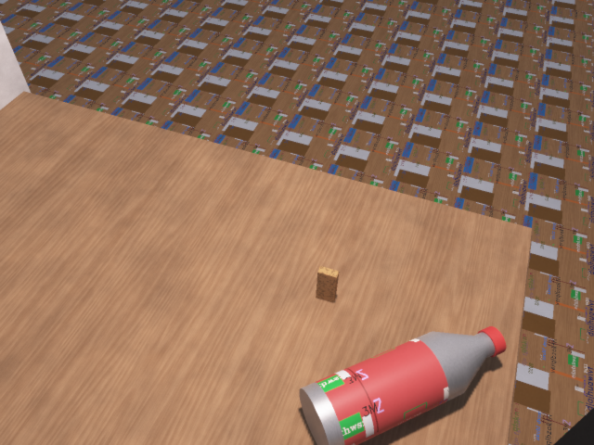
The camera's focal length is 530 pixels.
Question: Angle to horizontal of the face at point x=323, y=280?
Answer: 90 degrees

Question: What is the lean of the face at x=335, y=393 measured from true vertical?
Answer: 80 degrees

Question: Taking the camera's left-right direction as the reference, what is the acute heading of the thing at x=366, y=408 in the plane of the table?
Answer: 25 degrees

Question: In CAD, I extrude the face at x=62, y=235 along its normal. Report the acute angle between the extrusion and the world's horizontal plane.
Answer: 90 degrees

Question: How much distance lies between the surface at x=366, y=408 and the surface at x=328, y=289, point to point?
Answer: 16.5cm

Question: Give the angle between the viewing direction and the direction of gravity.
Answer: 42 degrees

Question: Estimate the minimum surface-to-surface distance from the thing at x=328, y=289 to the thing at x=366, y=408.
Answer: 9.7cm

